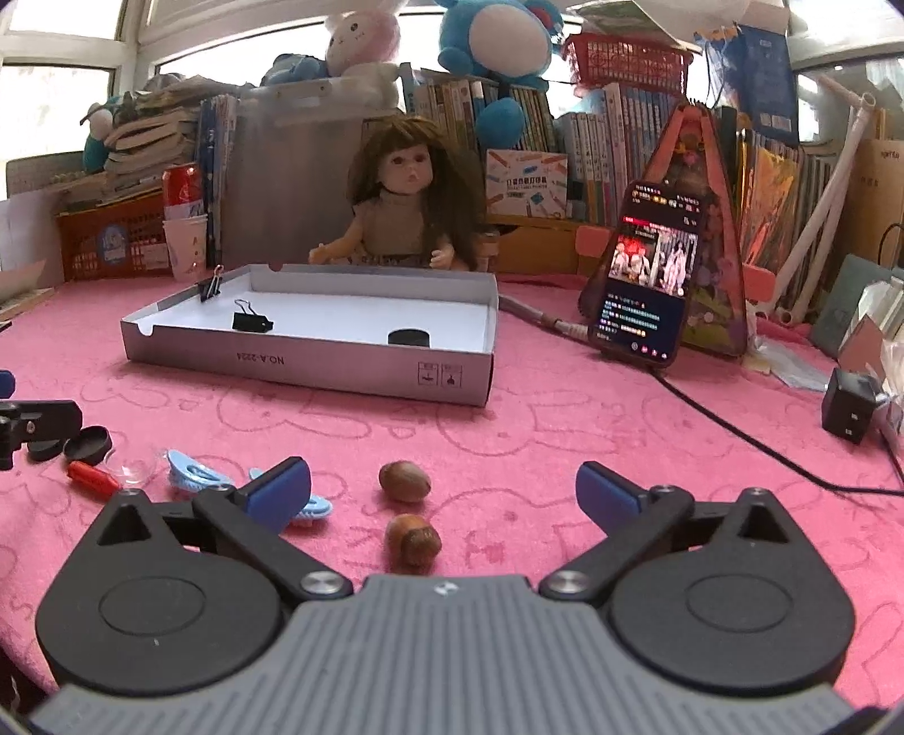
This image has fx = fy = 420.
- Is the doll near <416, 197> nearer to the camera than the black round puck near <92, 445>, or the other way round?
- the black round puck
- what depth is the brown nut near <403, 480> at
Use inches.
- 6.9 in
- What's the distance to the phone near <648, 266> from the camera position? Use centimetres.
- 33.2 cm
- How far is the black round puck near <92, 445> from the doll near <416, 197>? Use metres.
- 0.445 m
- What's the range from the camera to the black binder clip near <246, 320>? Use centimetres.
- 34.5 cm
